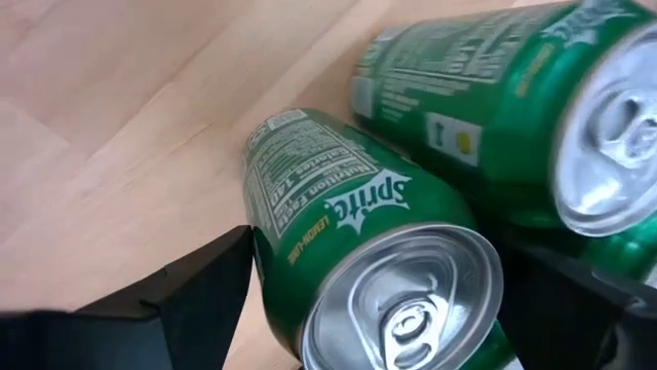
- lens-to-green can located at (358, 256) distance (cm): 7
